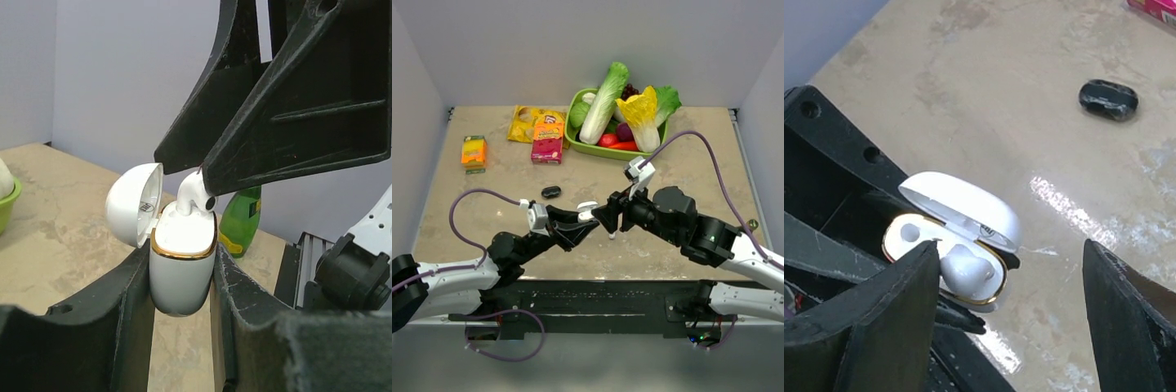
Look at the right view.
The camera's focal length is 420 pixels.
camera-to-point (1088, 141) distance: 46 cm.
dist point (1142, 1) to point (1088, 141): 18 cm.
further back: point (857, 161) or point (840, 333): Point (857, 161).
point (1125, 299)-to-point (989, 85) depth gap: 46 cm.
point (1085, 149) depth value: 46 cm.
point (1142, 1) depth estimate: 48 cm.
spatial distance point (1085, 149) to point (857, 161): 32 cm.
